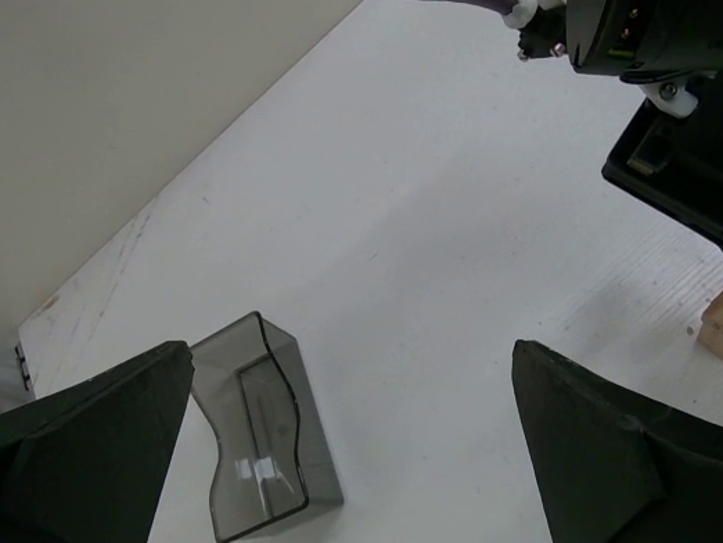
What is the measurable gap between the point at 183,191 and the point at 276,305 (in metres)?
0.21

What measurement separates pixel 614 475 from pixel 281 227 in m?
0.48

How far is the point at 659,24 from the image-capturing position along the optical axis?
10.1 cm

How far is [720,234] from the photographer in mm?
195

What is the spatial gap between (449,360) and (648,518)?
0.35 metres

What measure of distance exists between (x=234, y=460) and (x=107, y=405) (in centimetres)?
36.1

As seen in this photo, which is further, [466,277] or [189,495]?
[189,495]

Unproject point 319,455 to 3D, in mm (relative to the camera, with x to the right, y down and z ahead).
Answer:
(-33, 141, 412)

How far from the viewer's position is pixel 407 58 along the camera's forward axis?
1.834 ft

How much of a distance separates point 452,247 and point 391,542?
23.6 centimetres

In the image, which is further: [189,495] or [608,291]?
[189,495]

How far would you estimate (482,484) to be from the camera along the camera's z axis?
37.7 cm

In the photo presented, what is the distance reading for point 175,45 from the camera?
0.54 metres

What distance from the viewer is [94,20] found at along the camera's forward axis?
48.5 cm

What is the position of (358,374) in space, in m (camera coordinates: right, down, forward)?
(-0.003, 0.086, 0.450)

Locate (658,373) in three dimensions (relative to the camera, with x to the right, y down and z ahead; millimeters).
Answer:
(200, 68, 357)

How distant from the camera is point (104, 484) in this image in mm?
103

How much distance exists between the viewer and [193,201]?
617mm

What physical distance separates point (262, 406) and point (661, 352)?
320mm

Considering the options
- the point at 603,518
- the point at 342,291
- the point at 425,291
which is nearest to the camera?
the point at 603,518

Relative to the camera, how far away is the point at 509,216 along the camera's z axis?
0.45 meters

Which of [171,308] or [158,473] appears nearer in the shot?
[158,473]

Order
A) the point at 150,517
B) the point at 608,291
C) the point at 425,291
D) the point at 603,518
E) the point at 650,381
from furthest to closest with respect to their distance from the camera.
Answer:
the point at 425,291 → the point at 608,291 → the point at 650,381 → the point at 150,517 → the point at 603,518
